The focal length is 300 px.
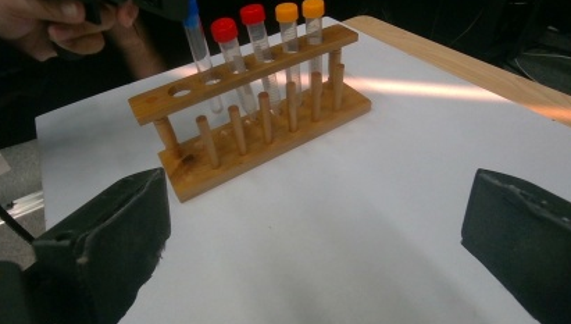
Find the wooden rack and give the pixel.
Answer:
[254,106]

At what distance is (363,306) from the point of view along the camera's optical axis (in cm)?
21.3

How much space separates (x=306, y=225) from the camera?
0.861 ft

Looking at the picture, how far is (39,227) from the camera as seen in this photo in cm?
106.0

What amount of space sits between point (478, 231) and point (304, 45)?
276mm

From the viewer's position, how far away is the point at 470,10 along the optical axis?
1.275 m

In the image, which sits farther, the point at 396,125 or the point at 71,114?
the point at 71,114

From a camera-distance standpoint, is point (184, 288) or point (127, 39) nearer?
point (184, 288)

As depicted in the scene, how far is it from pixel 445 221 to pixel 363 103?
0.159 meters

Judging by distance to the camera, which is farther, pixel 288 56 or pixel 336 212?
pixel 288 56

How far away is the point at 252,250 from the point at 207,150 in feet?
0.332

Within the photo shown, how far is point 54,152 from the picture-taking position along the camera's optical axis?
35.7 centimetres

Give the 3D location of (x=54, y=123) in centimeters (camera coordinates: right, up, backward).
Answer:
(-30.9, 5.2, -39.9)

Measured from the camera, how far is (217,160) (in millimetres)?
293

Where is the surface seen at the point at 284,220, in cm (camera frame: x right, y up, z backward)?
(-0.1, -5.2, -26.9)

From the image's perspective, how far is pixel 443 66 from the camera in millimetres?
462

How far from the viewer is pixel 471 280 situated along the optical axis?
220 millimetres

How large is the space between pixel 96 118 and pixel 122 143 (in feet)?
0.259
